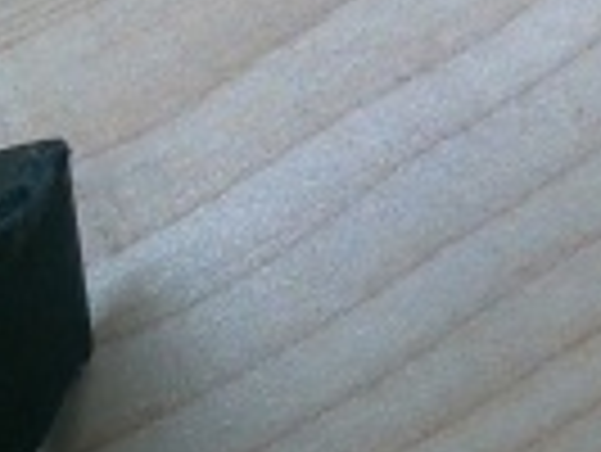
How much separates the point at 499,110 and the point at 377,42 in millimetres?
17

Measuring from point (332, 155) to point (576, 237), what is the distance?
28 mm

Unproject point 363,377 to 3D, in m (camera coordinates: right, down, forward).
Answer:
(0.007, 0.015, 0.100)

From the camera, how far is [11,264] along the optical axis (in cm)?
8.0

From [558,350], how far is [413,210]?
22 mm

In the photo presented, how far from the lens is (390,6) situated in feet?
0.388

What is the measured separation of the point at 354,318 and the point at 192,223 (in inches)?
0.82

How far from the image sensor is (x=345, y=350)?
10.1 centimetres

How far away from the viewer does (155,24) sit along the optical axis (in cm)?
12.0

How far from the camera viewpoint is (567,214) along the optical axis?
4.14 inches

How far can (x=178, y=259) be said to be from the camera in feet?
0.350

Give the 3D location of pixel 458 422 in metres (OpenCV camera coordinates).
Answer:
(0.016, 0.020, 0.097)

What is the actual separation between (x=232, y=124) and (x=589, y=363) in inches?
1.87

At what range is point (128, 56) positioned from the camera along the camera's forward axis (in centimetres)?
11.8

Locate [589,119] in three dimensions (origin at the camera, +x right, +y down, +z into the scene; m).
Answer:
(0.033, -0.012, 0.110)

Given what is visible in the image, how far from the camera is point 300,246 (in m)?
0.106

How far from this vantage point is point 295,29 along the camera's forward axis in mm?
118
